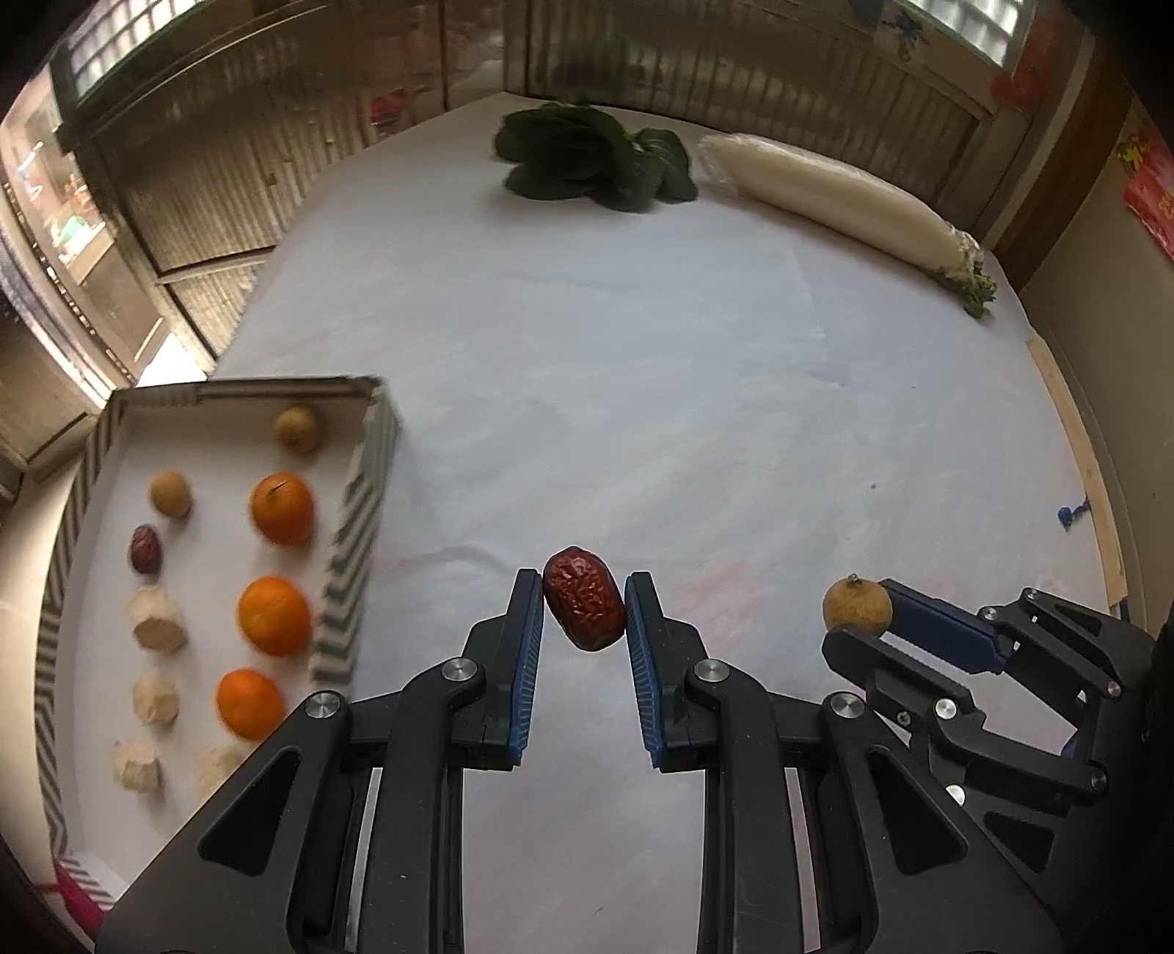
the depth at the long white vegetable at pixel (841, 197)? No need to be exact. -> About 11 inches
teleop here, will the red date at pixel (585, 601) fit between the pads at 0.32 inches open? (yes/no) -> No
Which is closer: the red date at pixel (585, 601), the striped tray? -> The red date
Report the longest visible dimension of the red date at pixel (585, 601). No need to be exact. -> About 1 inch
how far apart the long white vegetable at pixel (841, 197) and the red date at pixel (585, 601)
No need to be exact. -> About 16 inches
